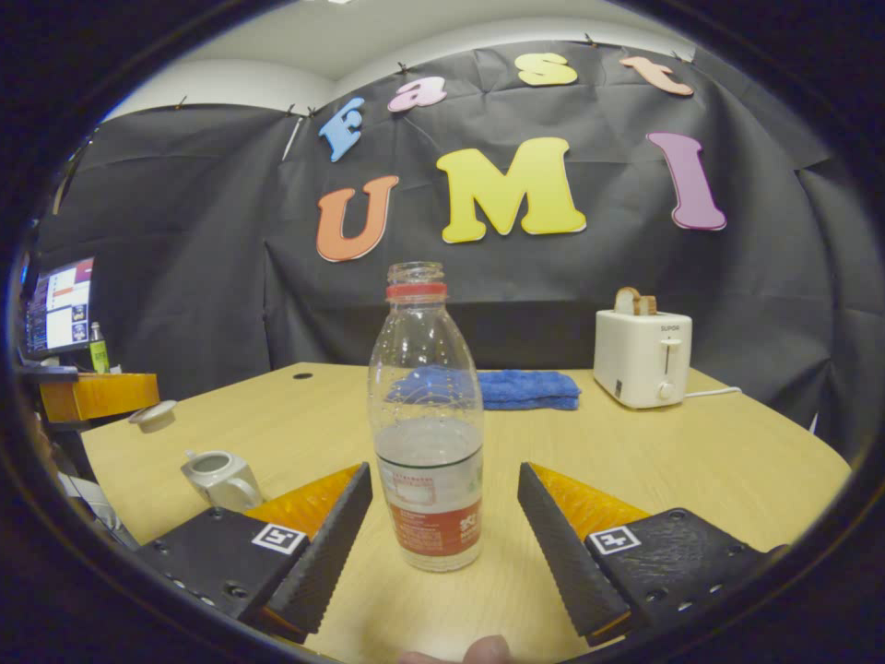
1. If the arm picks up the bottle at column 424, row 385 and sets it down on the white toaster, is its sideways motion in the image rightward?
yes
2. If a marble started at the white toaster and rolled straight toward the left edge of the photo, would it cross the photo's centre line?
yes
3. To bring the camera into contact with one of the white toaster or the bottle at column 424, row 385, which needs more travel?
the white toaster
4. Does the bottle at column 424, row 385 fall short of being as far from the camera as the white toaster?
yes
